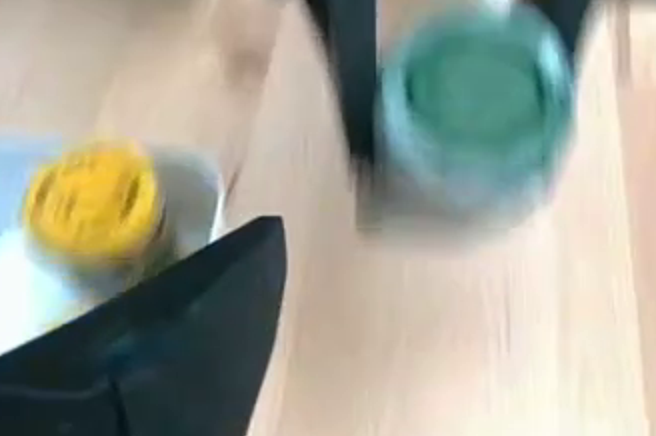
Q: I'm wondering whether the yellow cap @ (97, 203) is less wide than 80 millimetres. (Y/N)
A: Y
Q: Give me the range from the camera to the yellow cap @ (97, 203). [mm] Number only.
A: 243
